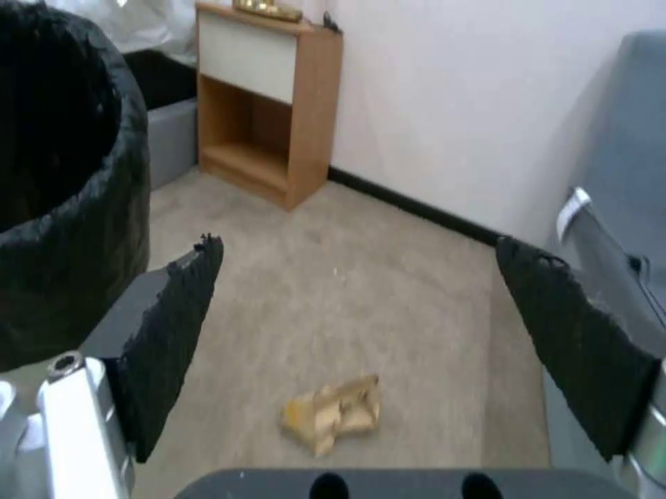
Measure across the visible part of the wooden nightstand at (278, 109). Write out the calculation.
Actual size: about 49.6 cm
Endpoints: (199, 101), (335, 115)
Size in the image = sqrt((335 - 199)^2 + (115 - 101)^2) = 137 px
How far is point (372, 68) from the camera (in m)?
1.245
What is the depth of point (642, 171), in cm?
85.1
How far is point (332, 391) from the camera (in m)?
0.622
